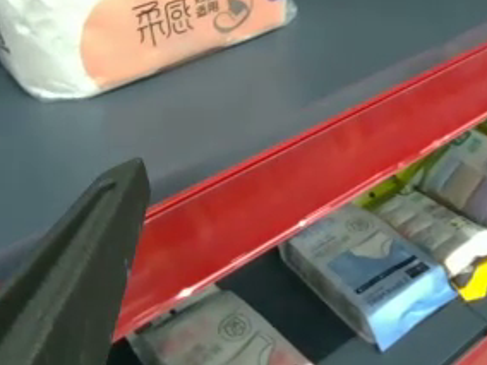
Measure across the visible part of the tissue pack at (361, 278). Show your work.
Actual size ≈ 12.6 cm
Opposite edges: (332, 309), (401, 237)
Size in pixels = √((401 − 332)² + (309 − 237)²) = 100 px
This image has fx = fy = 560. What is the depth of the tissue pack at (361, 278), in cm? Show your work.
Depth = focal length × actual size ÷ size in pixels = 560 × 12.6 ÷ 100 = 70.6 cm
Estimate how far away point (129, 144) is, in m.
0.244
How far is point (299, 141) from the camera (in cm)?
25.6
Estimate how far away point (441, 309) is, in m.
0.691
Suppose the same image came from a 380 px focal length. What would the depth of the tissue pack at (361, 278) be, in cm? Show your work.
Depth = focal length × actual size ÷ size in pixels = 380 × 12.6 ÷ 100 = 47.9 cm
